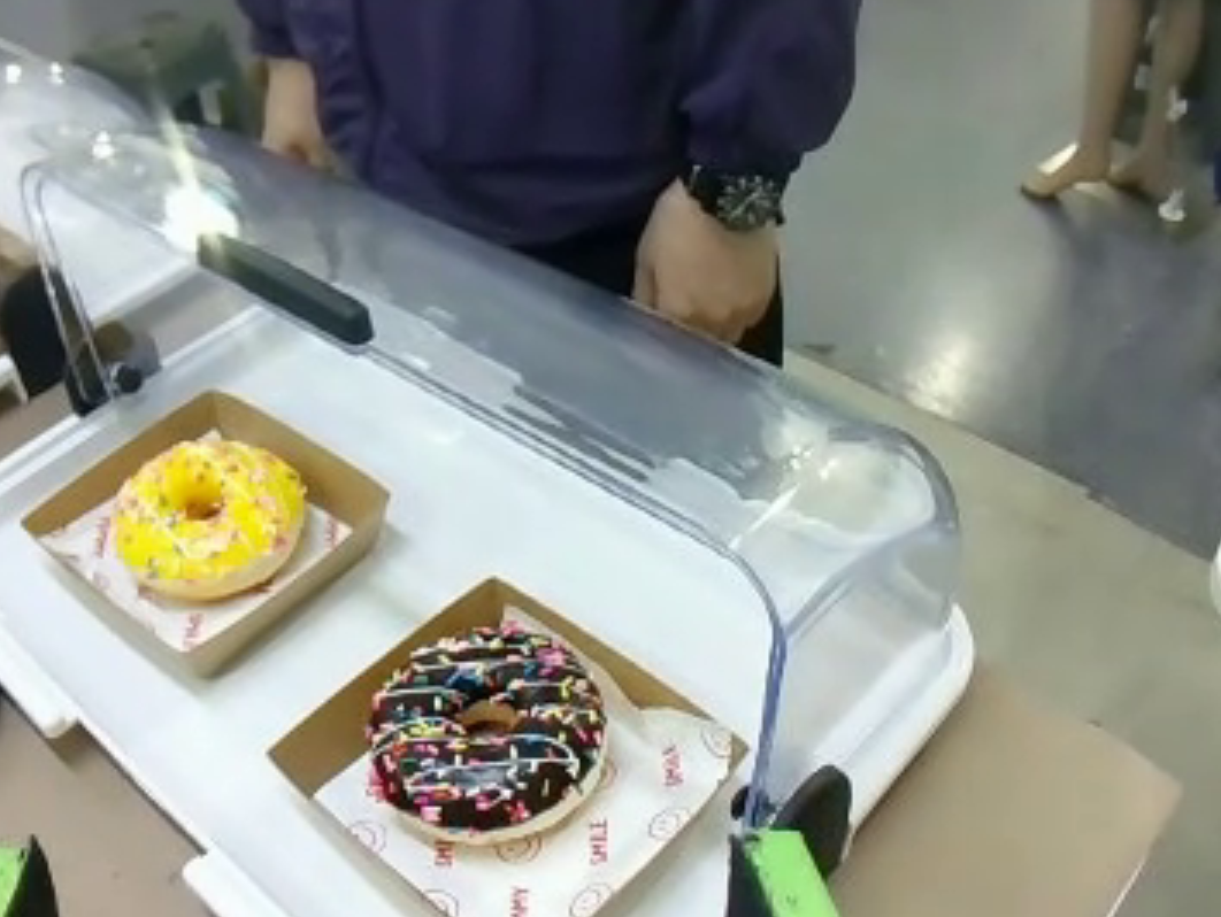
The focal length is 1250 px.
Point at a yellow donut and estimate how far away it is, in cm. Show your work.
Location: (212, 515)
Endpoints: (115, 520), (301, 520)
Span in pixels = 301 - 115 = 186 px
Real span ≈ 9.2 cm
Distance from the camera = focal length * real span / span in pixels = 1250 * 9.2 / 186 = 61.8 cm
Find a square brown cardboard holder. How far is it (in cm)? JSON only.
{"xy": [343, 491], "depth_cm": 60.4}
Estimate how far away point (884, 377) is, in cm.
201.2
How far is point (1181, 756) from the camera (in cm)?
138.2
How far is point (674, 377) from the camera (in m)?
0.43
